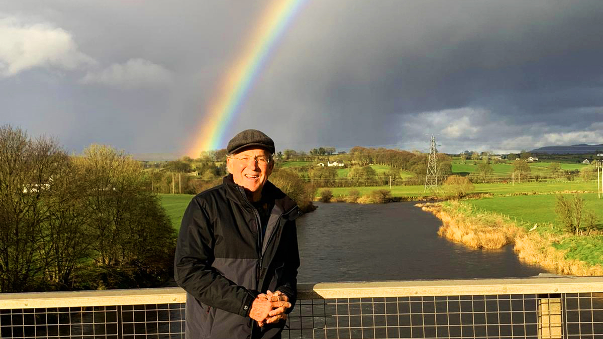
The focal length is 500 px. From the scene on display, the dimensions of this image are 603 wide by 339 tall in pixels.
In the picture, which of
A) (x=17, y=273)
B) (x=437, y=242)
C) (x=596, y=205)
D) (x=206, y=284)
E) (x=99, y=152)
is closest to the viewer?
(x=206, y=284)

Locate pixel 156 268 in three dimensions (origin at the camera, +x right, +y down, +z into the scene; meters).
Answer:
(-7.97, 5.47, 27.70)

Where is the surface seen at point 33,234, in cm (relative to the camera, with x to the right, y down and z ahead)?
(-1114, 270, 2098)

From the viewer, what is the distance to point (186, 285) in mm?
2502

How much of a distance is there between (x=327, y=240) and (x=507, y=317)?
935 inches

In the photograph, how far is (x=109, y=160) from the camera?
30.6 metres

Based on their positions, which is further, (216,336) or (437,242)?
(437,242)

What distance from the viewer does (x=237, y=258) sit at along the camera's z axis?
257 cm

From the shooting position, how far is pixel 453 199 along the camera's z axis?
77625 mm

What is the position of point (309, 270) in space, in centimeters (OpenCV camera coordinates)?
(46, 565, 2808)

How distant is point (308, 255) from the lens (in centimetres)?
3316

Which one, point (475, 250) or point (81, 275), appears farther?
point (475, 250)

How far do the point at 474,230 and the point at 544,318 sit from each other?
39.6m

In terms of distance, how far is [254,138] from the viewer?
274 centimetres

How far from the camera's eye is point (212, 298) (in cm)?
246

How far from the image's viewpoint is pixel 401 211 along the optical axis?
65.3m

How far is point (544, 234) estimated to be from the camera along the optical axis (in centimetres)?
3716

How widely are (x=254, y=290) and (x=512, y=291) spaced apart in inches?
63.9

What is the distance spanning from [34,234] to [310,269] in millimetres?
14193

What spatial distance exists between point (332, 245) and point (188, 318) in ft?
117

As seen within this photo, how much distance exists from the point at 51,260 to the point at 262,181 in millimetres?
21541

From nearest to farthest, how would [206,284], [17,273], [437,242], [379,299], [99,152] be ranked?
[206,284]
[379,299]
[17,273]
[99,152]
[437,242]
